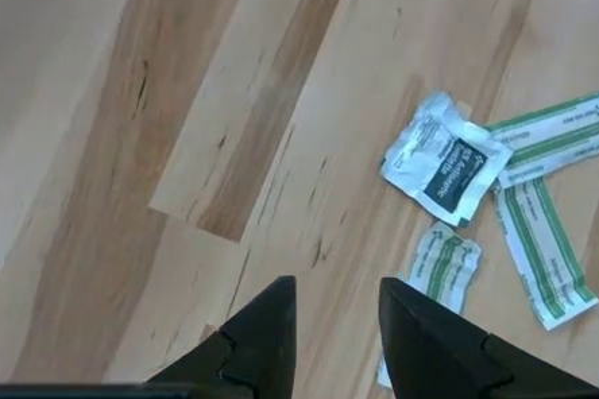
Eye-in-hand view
Input: If the two vertical halves of the frame changed places, would the white printed packet at column 447, row 159 be found to the right of the centre line?
Output: No
Input: Which has less clearance from the photo's bottom edge, the green strip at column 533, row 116 or the pale green-and-white strip packet at column 560, row 295?
Output: The pale green-and-white strip packet
Input: Moving a pointer rightward across the image, is the pale green-and-white strip packet at column 560, row 295 reached after the white printed packet at column 447, row 159?
Output: Yes
Input: Sorting by position in the frame with the lowest in the image listed first, which of the pale green-and-white strip packet at column 560, row 295 or the green strip comes first?
Output: The pale green-and-white strip packet
